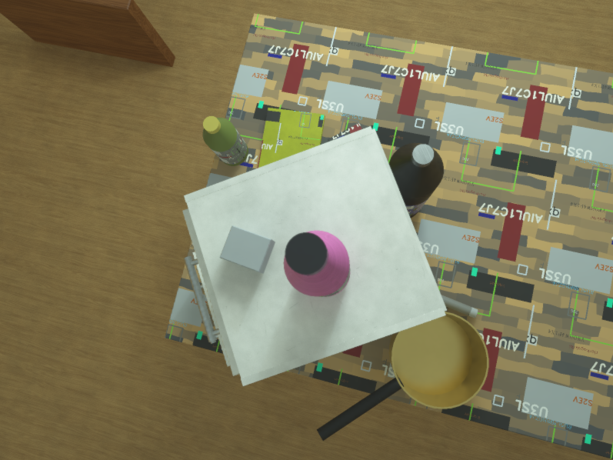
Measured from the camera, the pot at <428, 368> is 90.5 cm away.
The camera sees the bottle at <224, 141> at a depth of 88.6 cm.
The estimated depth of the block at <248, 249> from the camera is 53.6 cm.
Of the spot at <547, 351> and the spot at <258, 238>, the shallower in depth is the spot at <258, 238>.
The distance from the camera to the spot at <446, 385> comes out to 89.7 cm.
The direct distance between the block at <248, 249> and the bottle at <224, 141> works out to 41.1 cm.
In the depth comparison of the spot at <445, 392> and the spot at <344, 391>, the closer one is the spot at <445, 392>.
